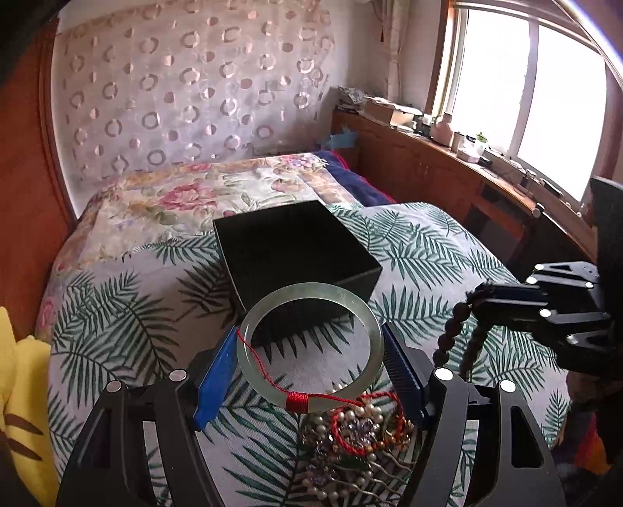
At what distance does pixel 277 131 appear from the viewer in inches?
71.86

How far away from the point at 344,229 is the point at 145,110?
1.941 m

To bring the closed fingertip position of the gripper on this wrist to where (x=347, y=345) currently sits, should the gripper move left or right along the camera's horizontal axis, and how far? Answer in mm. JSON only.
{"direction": "right", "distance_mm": 34}

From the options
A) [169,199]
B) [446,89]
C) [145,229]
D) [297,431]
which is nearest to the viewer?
[297,431]

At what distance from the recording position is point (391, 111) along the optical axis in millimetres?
1385

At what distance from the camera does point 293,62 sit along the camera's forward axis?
1428mm

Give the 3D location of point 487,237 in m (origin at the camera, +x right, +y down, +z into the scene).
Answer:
(1.030, -0.165, 1.116)

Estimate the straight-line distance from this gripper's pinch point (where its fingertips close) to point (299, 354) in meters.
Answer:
0.084

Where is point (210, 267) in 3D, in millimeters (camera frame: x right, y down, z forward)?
(-118, 3, 263)

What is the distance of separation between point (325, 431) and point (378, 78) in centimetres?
240.8

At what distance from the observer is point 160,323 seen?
20.1 cm

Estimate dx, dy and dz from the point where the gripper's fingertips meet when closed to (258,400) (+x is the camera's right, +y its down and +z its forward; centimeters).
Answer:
(-4.2, 7.3, 3.6)

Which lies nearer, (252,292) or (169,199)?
(252,292)

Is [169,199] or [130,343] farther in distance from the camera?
[169,199]

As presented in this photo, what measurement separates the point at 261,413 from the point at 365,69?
254.0 cm

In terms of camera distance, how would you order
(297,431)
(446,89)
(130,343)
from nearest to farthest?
(297,431)
(130,343)
(446,89)

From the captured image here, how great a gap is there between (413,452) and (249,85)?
2125 mm

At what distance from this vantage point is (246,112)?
1.612 meters

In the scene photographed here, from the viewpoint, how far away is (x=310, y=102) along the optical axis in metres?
1.745

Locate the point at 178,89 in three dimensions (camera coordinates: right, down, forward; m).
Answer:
(-0.988, -1.305, 1.216)

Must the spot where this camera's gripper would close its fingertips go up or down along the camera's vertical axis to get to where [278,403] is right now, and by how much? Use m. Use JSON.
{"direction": "down", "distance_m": 0.022}

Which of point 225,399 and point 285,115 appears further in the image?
point 285,115

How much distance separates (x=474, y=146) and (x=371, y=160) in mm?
820

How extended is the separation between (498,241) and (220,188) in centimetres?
148.8

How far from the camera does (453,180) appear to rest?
115.7 centimetres

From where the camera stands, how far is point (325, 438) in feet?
0.453

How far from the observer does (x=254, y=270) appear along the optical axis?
26.8 cm
